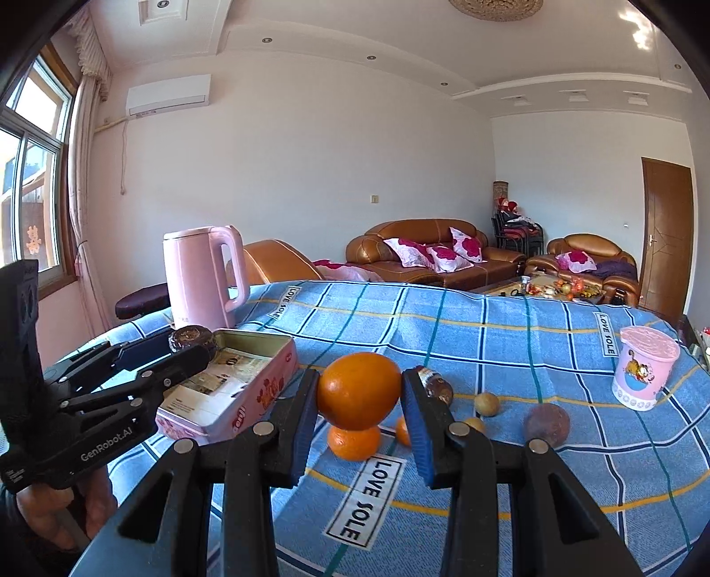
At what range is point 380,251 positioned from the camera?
2.501 m

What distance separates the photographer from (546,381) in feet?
0.921

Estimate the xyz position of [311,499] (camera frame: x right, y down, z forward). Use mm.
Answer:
(-37, 153, 175)

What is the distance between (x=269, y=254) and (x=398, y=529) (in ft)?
4.489

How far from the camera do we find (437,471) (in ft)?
0.206

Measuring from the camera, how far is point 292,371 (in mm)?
353

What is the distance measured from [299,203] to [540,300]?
2373mm

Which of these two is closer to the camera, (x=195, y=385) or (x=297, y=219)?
(x=195, y=385)

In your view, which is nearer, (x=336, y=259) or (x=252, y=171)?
(x=252, y=171)

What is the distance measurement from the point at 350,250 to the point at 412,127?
5.940 ft

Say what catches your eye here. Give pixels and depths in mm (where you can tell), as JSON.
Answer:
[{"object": "blue checked cloth", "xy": [510, 341], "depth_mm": 372}, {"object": "purple passion fruit", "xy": [546, 423], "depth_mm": 183}, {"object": "pink lidded cup", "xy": [644, 372]}]

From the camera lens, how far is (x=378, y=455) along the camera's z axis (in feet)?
0.730

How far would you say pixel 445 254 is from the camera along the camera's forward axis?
2558 mm

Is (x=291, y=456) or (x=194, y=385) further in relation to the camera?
(x=194, y=385)

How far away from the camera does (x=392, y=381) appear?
10.9 centimetres

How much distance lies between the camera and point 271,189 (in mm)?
2226

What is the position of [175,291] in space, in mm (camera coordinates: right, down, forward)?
(-359, -27, 451)

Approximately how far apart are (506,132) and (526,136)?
1.278ft
